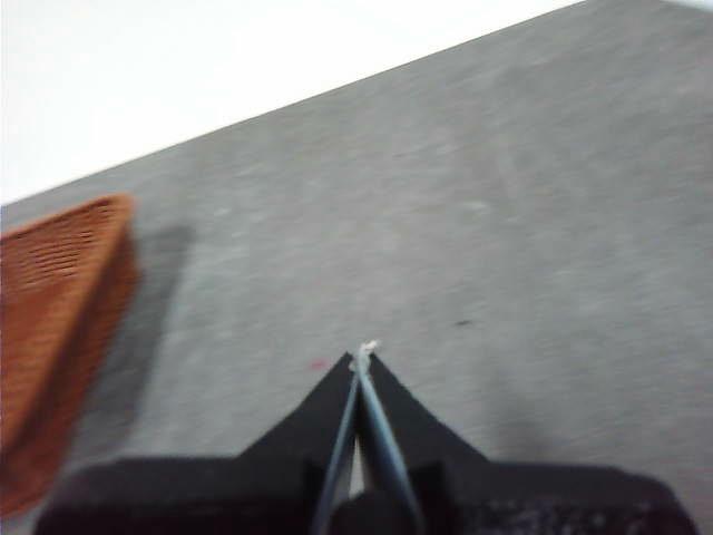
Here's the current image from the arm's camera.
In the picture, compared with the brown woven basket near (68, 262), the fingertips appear lower.
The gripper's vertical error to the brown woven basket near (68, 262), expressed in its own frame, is 9 centimeters down.
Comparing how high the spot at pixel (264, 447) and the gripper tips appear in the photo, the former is lower.
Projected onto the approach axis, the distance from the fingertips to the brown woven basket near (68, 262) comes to 31 centimeters.
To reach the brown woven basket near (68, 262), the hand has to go left.
